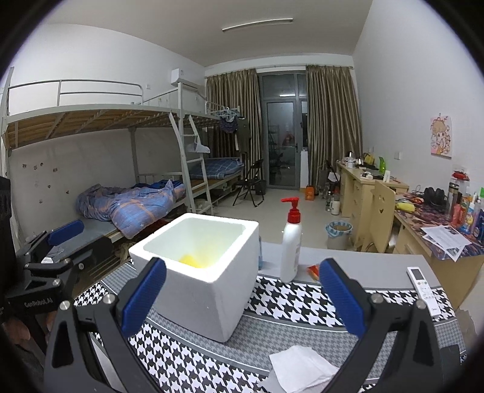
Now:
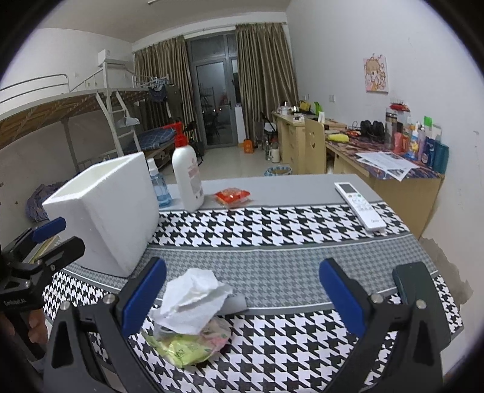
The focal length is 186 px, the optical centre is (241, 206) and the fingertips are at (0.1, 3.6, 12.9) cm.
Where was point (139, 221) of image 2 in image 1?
[244, 292]
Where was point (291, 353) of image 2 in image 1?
out of view
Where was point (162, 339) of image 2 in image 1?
out of view
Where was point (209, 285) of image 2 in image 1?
[330, 370]
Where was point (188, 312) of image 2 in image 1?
[312, 392]
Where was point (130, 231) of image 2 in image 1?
[237, 303]
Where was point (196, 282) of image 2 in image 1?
[314, 365]
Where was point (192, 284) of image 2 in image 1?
[310, 366]
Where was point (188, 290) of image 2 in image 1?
[308, 372]
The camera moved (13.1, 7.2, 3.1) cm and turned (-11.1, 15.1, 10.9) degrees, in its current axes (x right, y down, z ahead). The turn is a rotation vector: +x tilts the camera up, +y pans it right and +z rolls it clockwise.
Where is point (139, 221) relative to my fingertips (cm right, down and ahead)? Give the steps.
Match in image 1: (244, 292)
Lens distortion: too large to triangulate
Estimated depth ~ 30.5 cm
Right of the camera ~ -18.9 cm
Down from the camera ~ 2.8 cm
From the fingertips = (right, down, depth) - fingertips = (-18.9, 2.8, 30.5) - (0.1, 3.6, 12.9) = (-19.0, -0.8, 17.6) cm
Is that point where the fingertips would close? no
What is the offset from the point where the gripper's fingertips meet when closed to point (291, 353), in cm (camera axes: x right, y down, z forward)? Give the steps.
Match in image 1: out of view, so can't triangulate
Estimated depth ~ 15.0 cm
Right of the camera ~ 5.4 cm
Down from the camera ~ 16.1 cm
From the fingertips = (right, down, depth) - fingertips = (5.4, 16.1, 15.0) - (0.1, 3.6, 12.9) = (5.3, 12.5, 2.1) cm
Is that point where the fingertips would close? no
